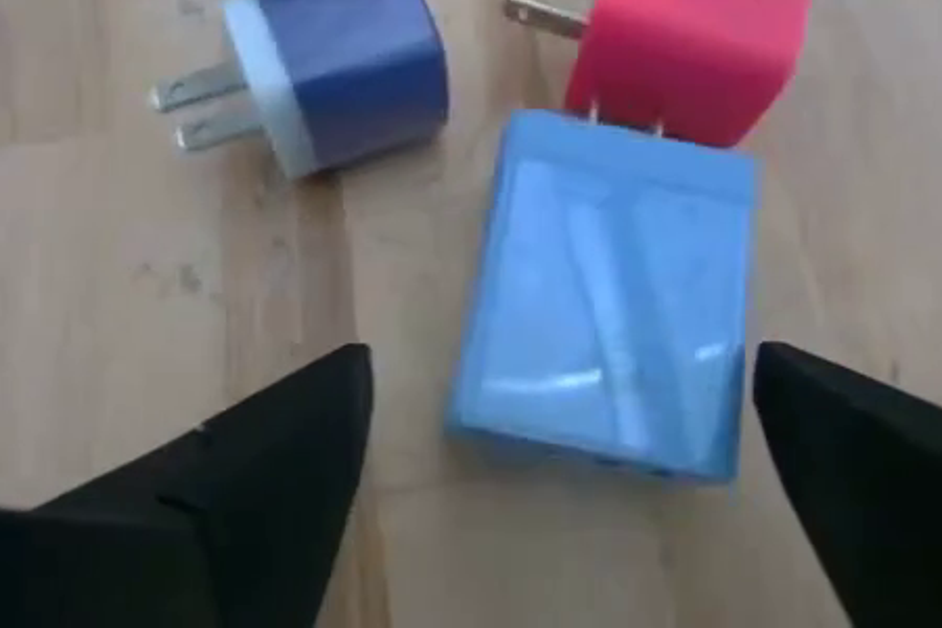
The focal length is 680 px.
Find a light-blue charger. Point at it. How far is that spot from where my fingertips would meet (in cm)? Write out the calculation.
Where the fingertips would meet: pixel (561, 369), depth: about 10.9 cm
Light-blue charger: pixel (603, 346), depth: about 10.2 cm
Forward = object depth - fingertip depth = 10.2 - 10.9 = -0.7 cm
Right of the fingertips: about 0.6 cm
Down from the fingertips: about -0.5 cm
Distance = sqrt(forward^2 + right^2 + down^2) = sqrt((-0.7)^2 + 0.6^2 + (-0.5)^2) = 1.0 cm
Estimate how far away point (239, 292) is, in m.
0.127
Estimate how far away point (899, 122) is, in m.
0.154
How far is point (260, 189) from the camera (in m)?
0.135
